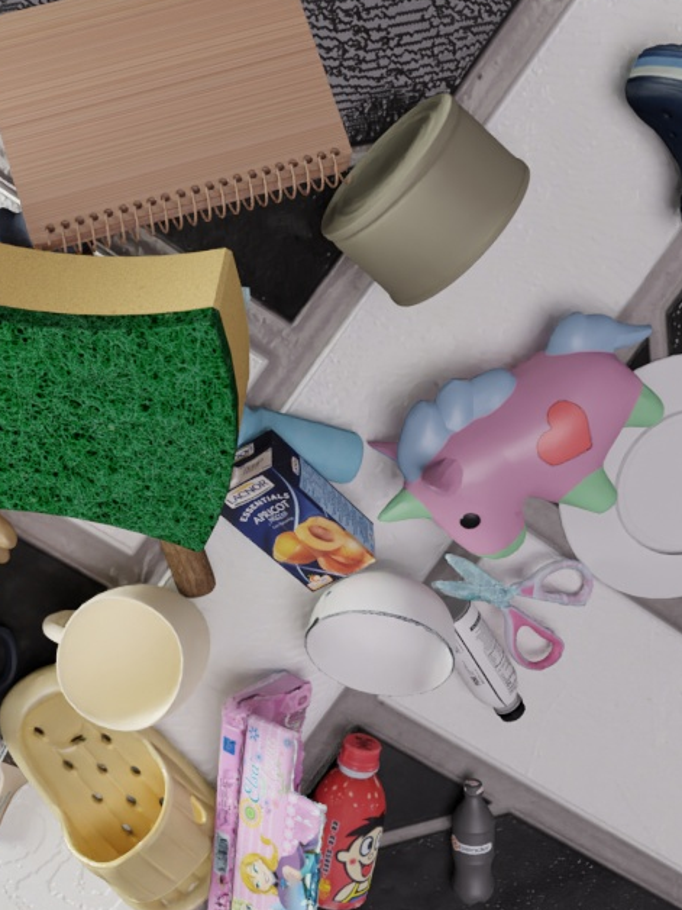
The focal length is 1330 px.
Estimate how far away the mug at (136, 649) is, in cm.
96.9
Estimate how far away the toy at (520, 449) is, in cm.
97.6
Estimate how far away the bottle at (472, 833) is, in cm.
111.6
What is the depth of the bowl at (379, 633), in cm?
101.0
